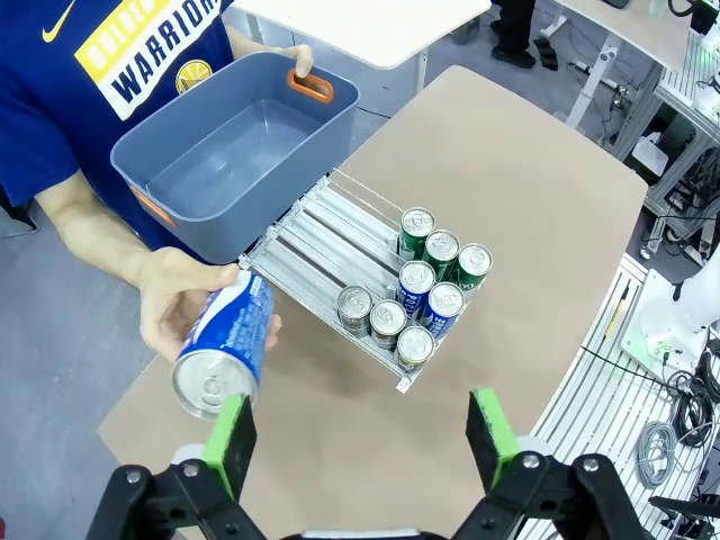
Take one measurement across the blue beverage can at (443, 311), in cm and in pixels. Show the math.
Actual span ≈ 4.5 cm
Edge pixels: (426, 305), (457, 316)
Span in the image = √((457 - 426)² + (316 - 305)²) = 33 px
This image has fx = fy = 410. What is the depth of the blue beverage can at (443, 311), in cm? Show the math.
Depth = focal length × actual span / span in the image = 410 × 4.5 / 33 = 55.9 cm
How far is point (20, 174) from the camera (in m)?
0.380
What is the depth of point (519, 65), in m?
2.257
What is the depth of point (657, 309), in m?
0.742
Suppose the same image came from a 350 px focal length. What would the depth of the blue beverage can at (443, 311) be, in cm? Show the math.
Depth = focal length × actual span / span in the image = 350 × 4.5 / 33 = 47.7 cm
